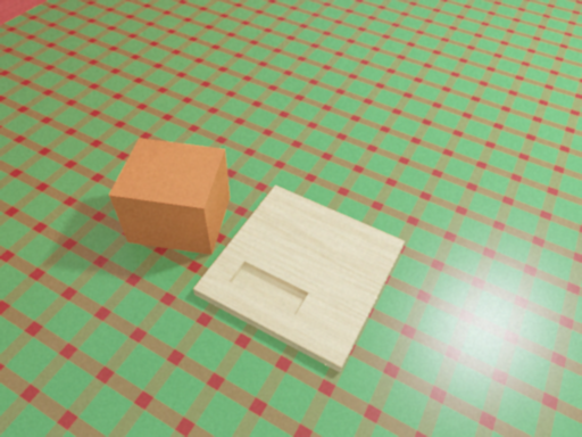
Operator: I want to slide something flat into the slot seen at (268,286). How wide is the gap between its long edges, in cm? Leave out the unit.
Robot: 2.3
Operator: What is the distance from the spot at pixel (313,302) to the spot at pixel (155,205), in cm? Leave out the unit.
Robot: 14.6
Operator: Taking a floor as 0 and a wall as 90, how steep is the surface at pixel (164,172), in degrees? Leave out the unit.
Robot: 0
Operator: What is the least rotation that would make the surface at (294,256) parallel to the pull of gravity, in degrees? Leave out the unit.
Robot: 90
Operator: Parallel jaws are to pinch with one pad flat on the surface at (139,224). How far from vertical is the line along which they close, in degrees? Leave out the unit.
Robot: 90
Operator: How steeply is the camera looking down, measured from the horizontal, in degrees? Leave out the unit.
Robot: 51
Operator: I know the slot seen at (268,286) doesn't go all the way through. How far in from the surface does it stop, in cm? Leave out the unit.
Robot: 0.7
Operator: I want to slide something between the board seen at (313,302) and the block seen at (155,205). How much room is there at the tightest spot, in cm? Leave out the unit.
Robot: 1.0
